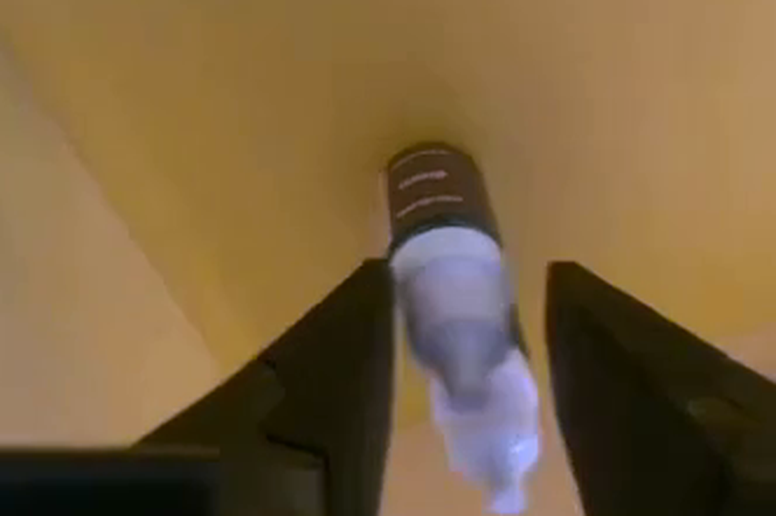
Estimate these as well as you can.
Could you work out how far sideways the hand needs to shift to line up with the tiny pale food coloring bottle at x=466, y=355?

Left 0.3 centimetres

